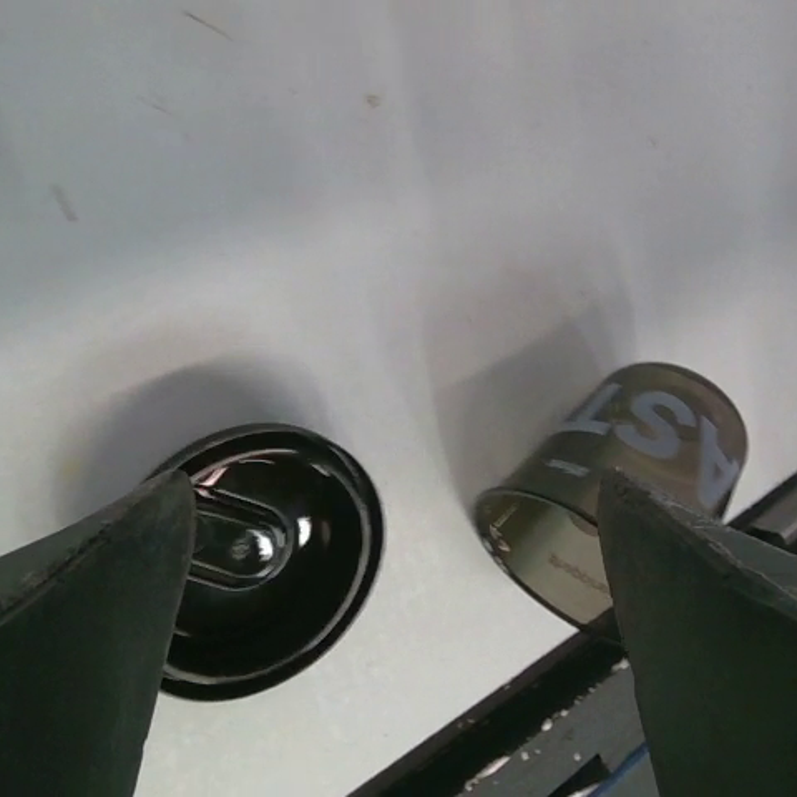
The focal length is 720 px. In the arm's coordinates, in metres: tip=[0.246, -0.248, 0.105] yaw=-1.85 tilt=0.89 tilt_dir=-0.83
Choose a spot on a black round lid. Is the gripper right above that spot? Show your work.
Black round lid: pixel (288, 547)
Spot straight below the gripper: (251, 426)
Offset right in the picture ≈ 0.015 m
Offset up in the picture ≈ -0.044 m
Picture right, in the arm's axes = (cos(yaw), sin(yaw)) = (cos(-1.85), sin(-1.85)) = (-0.276, -0.961)
Picture up, in the arm's axes = (-sin(yaw), cos(yaw)) = (0.961, -0.276)
Move = offset right × picture right + offset up × picture up = 0.015 × (-0.276, -0.961) + (-0.044) × (0.961, -0.276) = (-0.046, -0.002) m
Goal = tip + move = (0.246, -0.248) + (-0.046, -0.002) = (0.200, -0.250) m
Distance to move = √((-0.046)² + (-0.002)²) = 0.046 m
Lined up (within 0.02 m)? 0.046 ≥ 0.02, so no
